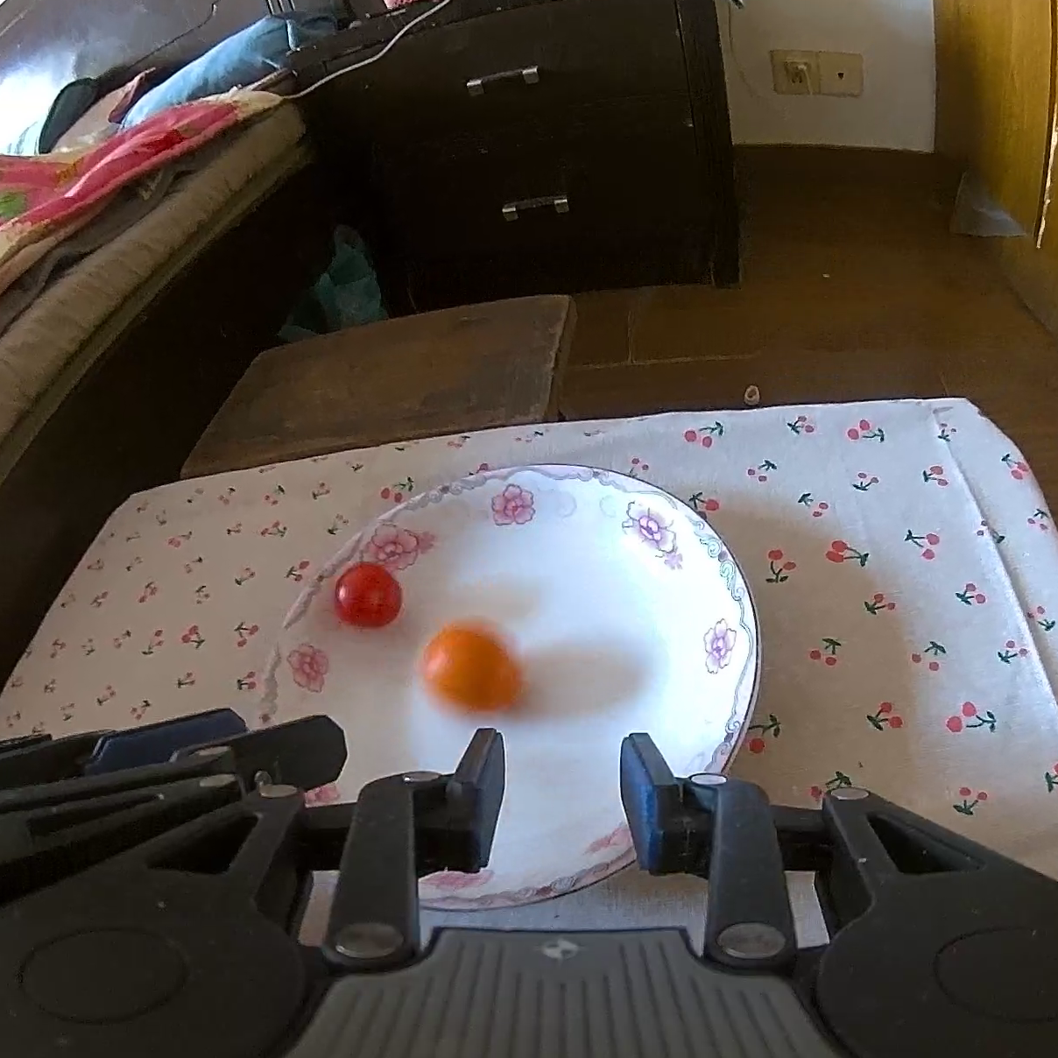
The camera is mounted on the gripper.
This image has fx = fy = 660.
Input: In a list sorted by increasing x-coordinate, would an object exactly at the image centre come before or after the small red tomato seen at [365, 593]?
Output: After.
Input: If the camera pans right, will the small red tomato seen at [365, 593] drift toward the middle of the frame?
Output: No.
